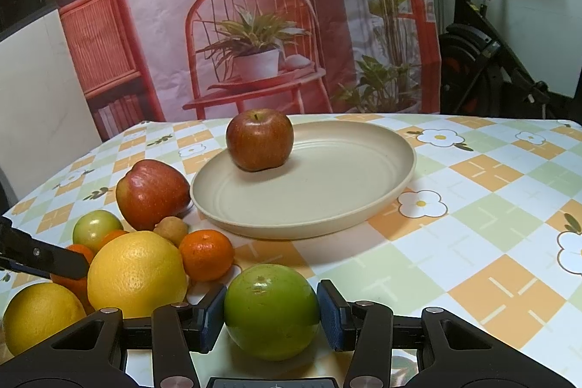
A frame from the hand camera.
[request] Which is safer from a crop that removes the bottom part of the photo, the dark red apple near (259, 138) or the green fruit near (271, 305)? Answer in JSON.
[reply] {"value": "the dark red apple"}
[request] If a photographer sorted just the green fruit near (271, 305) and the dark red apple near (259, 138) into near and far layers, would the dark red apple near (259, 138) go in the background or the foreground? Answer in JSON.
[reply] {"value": "the background"}
